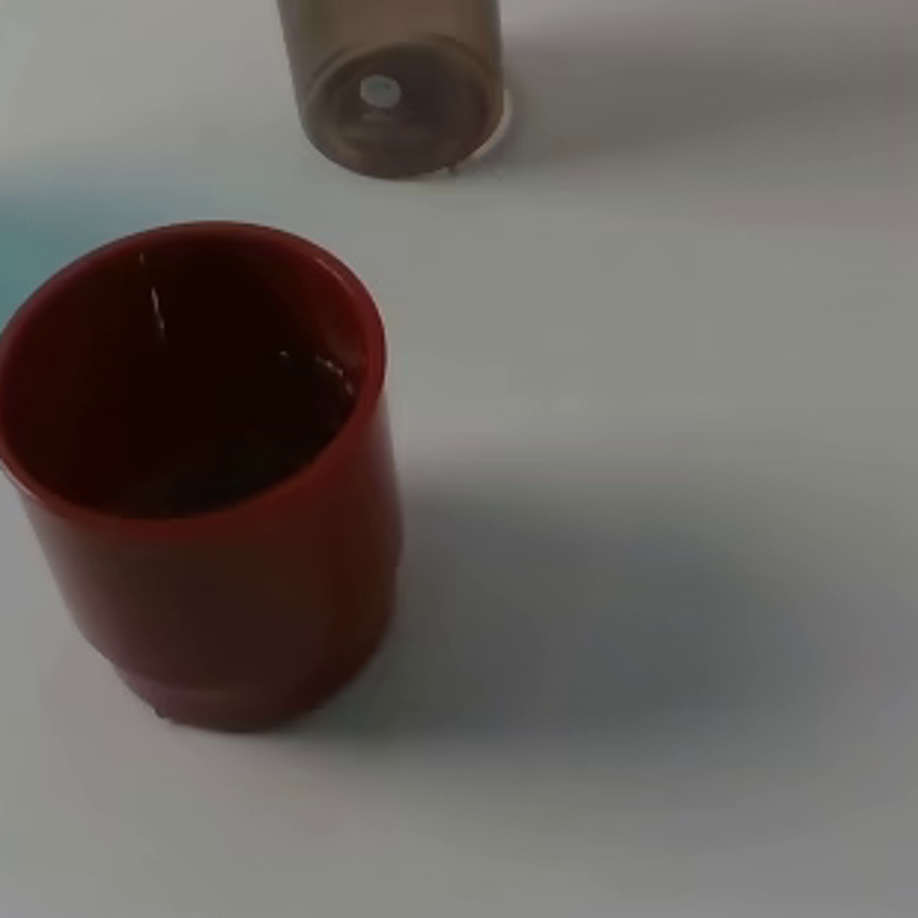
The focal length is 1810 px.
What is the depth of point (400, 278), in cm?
49.5
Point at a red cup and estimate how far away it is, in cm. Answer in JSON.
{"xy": [183, 397], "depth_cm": 42.2}
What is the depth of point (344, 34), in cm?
49.6
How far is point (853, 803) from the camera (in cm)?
39.4
